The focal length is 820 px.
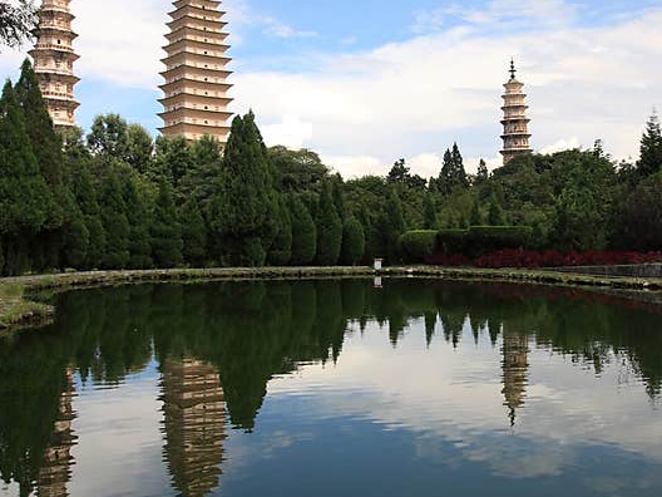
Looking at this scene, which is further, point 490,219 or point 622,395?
point 490,219

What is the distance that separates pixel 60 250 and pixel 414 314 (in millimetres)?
19074

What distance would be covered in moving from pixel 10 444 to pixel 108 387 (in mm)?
2484

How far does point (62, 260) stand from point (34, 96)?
6.40 m

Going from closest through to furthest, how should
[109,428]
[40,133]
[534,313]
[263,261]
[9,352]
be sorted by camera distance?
[109,428]
[9,352]
[534,313]
[40,133]
[263,261]

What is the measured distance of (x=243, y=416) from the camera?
748cm

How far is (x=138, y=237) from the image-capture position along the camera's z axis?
35.1 metres

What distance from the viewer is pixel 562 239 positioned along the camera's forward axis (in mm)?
32130

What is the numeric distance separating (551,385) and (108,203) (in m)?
28.5

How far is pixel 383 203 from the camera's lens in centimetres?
4457

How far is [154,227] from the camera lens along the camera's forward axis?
3601 centimetres

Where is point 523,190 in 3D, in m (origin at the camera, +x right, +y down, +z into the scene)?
(12.44, -3.77, 52.27)

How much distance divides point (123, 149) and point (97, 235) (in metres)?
19.7

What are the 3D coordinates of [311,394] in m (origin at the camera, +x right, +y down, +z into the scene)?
(-0.20, 1.52, 8.53)

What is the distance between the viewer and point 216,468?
19.0ft

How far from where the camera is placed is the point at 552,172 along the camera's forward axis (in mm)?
51476

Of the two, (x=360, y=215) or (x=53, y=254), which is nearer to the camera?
(x=53, y=254)

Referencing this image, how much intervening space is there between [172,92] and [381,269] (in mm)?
32663

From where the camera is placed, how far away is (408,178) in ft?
224

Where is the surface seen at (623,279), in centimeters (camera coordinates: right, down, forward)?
(894, 94, 2444)

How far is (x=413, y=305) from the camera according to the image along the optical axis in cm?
1988

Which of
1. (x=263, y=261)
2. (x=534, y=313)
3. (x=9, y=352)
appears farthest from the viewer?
(x=263, y=261)

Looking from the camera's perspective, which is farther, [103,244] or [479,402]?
[103,244]
